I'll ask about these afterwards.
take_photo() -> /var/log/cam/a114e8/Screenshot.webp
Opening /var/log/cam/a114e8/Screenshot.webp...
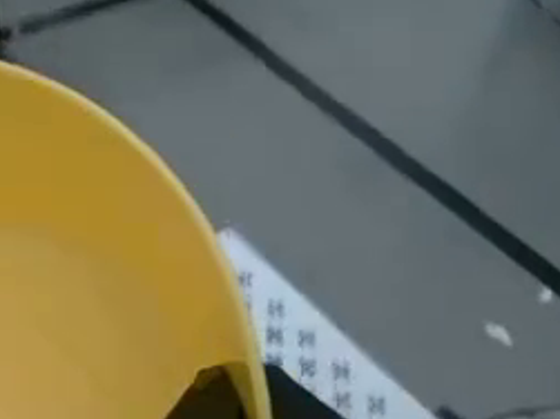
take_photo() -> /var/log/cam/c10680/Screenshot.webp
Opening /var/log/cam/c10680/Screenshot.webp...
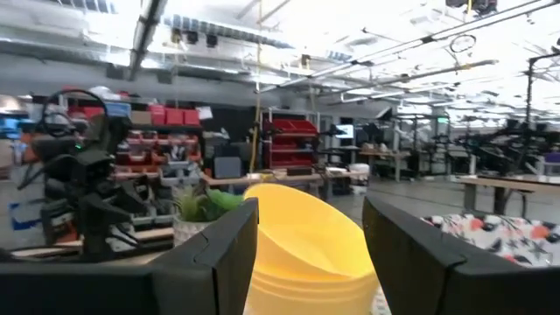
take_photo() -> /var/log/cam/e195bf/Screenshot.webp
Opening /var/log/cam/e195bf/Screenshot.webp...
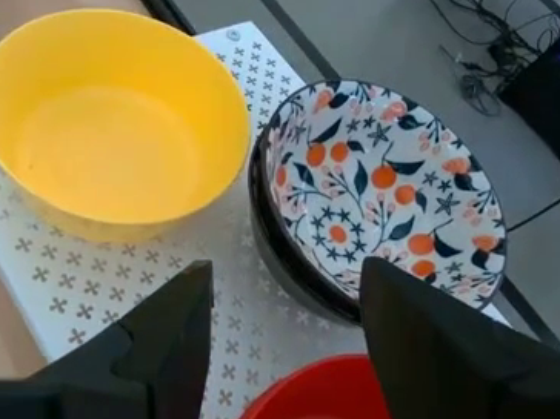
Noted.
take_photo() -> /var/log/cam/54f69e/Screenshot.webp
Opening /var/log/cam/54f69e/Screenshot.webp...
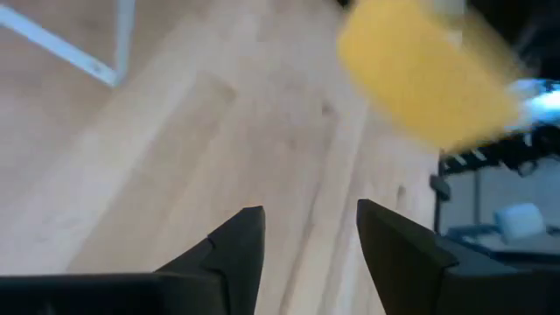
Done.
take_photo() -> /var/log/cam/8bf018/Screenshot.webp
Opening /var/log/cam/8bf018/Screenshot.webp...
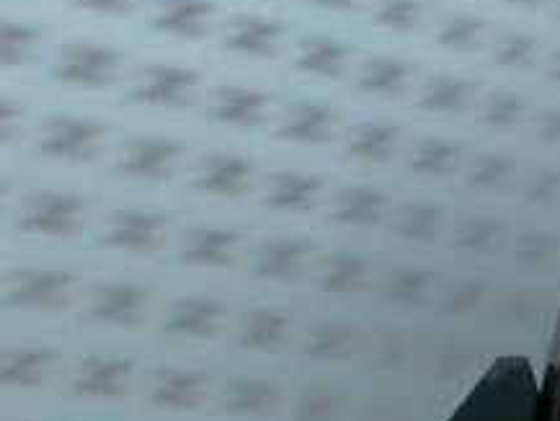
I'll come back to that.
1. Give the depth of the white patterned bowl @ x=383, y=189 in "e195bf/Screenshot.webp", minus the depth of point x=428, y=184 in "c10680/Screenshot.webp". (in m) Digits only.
-5.23
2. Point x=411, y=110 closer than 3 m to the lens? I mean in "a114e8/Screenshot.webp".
yes
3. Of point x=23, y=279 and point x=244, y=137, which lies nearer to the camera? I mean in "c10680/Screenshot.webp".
point x=23, y=279
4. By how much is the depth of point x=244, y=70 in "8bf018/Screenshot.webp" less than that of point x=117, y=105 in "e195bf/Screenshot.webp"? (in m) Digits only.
0.12
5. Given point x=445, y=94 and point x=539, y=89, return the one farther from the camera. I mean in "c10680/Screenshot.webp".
point x=445, y=94
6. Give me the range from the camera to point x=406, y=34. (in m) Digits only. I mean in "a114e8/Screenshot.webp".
2.31
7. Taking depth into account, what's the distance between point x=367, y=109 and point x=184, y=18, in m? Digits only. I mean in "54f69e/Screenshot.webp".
0.29
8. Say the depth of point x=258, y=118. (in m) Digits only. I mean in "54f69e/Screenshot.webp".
0.33
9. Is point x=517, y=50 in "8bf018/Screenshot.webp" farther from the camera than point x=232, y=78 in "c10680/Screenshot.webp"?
no
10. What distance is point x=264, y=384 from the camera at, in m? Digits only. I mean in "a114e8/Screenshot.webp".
0.09
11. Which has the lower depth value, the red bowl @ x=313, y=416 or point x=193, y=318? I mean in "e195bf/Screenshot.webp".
point x=193, y=318
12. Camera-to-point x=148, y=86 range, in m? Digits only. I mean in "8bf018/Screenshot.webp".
0.13
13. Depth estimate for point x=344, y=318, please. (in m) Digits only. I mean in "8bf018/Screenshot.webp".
0.14
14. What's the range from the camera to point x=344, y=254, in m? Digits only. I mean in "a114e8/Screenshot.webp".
1.63
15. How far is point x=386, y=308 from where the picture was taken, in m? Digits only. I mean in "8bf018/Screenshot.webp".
0.14
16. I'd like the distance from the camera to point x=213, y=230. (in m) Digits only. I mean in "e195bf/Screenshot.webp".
0.25
